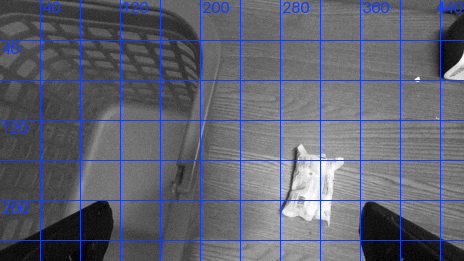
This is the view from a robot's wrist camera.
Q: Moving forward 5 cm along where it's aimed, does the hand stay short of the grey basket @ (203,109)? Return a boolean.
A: true
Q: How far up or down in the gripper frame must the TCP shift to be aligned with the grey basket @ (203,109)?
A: 0.6 cm up
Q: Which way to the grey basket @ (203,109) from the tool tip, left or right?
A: left
